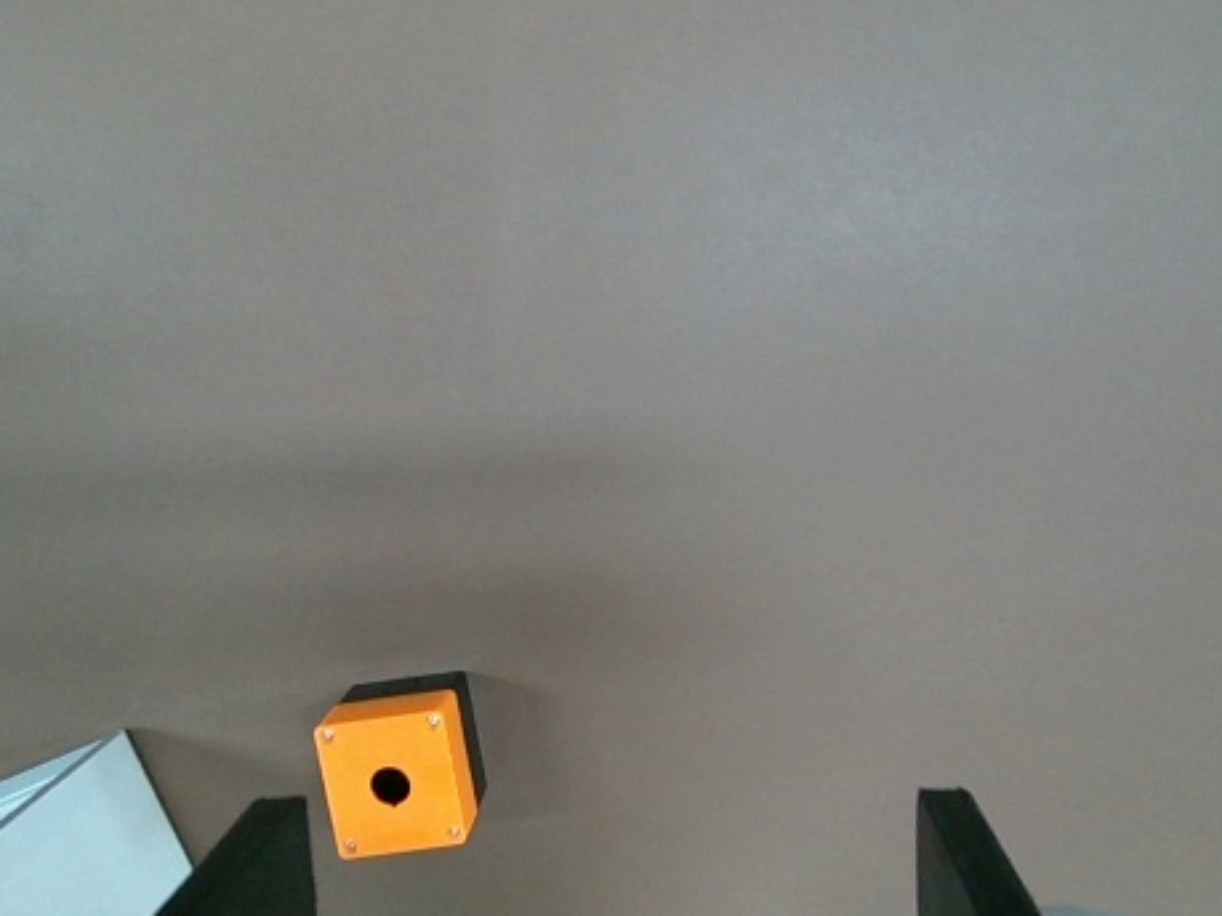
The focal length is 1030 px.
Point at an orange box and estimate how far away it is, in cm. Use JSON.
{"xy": [395, 746], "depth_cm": 55.2}
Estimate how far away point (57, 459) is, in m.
0.59
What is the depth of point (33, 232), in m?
0.58
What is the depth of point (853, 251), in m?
0.58
